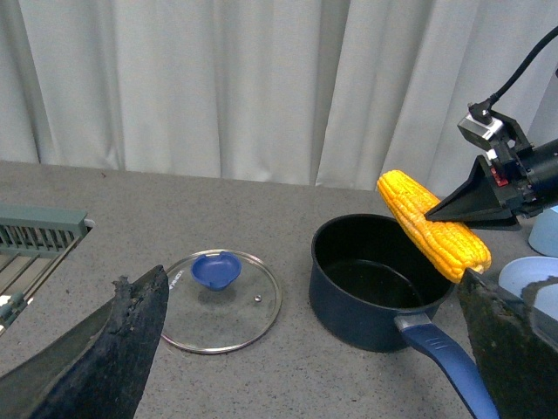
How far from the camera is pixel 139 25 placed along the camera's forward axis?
578 millimetres

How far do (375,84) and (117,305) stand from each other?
623 mm

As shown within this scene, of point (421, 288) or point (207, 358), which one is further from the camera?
point (421, 288)

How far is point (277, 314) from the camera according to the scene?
44.2 cm

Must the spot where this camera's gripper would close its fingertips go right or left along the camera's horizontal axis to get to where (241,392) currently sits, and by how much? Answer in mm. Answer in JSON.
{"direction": "left", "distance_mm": 49}

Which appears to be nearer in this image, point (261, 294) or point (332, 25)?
point (261, 294)

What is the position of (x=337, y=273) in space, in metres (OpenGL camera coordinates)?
(0.085, -0.084, -0.500)

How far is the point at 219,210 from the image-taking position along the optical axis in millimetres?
631

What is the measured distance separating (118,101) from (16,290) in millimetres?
369

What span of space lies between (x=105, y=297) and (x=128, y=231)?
143 millimetres

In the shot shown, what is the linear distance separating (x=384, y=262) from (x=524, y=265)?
215 millimetres

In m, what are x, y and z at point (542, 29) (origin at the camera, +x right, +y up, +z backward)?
(0.421, 0.295, -0.551)

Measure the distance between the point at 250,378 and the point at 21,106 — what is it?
0.688 m

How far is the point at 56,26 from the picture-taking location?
58.1 centimetres

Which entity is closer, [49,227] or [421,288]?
[421,288]

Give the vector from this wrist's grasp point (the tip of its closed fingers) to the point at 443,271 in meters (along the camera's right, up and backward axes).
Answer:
(0.138, -0.033, -0.210)

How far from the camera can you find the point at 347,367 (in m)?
0.388

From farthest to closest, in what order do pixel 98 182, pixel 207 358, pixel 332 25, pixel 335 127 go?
1. pixel 98 182
2. pixel 335 127
3. pixel 332 25
4. pixel 207 358

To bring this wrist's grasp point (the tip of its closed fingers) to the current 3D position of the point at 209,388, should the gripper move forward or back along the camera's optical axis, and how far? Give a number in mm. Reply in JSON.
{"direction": "forward", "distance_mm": 256}

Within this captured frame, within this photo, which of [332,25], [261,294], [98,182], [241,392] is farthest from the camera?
[98,182]

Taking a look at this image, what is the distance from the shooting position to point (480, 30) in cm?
56.0

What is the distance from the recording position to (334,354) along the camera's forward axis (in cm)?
39.9

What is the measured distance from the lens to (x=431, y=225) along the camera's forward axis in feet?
1.082

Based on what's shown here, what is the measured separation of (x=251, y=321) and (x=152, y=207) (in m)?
0.314

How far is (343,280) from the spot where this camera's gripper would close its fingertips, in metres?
0.405

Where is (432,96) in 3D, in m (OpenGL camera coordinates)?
(0.267, 0.205, -0.598)

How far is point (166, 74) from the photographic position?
61.6 centimetres
